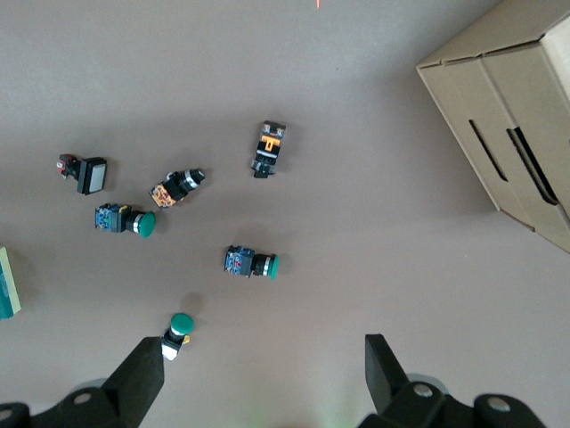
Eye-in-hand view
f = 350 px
Input: distance from camera to the cardboard box @ column 508, row 117? Use a full sentence.
Output: The cardboard box @ column 508, row 117 lies at roughly 300 millimeters from the camera.
Input: distance from camera to the spot at column 326, row 116? Use a full sentence.
Output: The spot at column 326, row 116 lies at roughly 465 millimeters from the camera.
Input: distance from camera to the spot at column 212, row 148? Use a full sentence.
Output: The spot at column 212, row 148 lies at roughly 487 millimeters from the camera.
